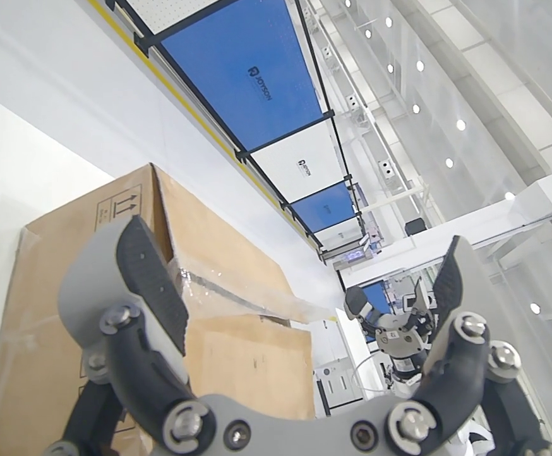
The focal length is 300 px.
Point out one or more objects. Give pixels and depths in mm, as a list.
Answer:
- brown cardboard box (47, 332): 241 mm

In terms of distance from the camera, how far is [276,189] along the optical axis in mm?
4315

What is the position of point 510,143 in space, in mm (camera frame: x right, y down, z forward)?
(6131, -2205, 7232)

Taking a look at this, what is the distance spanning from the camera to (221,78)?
101.10 inches

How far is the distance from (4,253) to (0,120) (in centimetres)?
15.6

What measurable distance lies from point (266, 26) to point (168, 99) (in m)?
0.931

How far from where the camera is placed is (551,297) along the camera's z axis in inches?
285.51

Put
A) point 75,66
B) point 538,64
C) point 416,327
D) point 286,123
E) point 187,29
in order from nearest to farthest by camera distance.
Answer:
1. point 416,327
2. point 75,66
3. point 187,29
4. point 286,123
5. point 538,64

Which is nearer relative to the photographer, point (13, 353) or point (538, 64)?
point (13, 353)

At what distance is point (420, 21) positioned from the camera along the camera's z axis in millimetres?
8696

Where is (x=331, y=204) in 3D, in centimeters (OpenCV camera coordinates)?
(95.7, -39.8, 507.3)

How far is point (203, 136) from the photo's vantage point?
272.6cm

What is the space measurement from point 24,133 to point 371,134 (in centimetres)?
964.3

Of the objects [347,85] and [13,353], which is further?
[347,85]

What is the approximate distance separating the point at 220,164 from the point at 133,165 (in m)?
1.369

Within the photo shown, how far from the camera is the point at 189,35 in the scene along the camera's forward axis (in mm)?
2193

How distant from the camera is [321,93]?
295.0 cm

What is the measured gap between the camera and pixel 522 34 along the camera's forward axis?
680.7 centimetres
